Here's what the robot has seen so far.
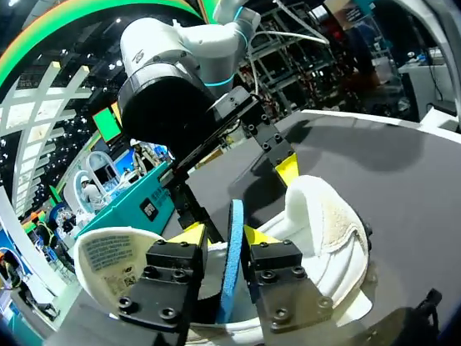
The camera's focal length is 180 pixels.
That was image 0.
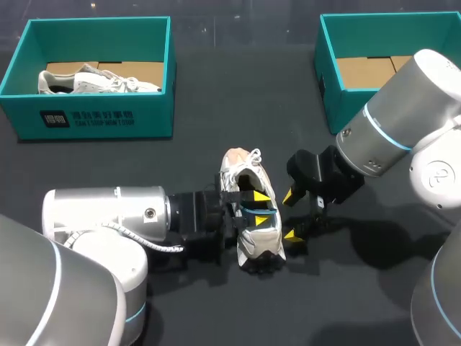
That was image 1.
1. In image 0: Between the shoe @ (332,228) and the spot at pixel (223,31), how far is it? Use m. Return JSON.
{"value_m": 0.34}
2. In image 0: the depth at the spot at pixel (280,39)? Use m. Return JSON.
{"value_m": 1.72}
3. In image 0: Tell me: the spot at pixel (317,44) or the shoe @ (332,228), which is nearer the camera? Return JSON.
{"value": "shoe @ (332,228)"}
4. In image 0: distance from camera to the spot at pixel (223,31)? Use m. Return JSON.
{"value_m": 0.25}
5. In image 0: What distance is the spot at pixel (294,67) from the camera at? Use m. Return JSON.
{"value_m": 1.88}
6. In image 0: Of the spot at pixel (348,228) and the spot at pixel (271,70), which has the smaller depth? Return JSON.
{"value": "spot at pixel (348,228)"}
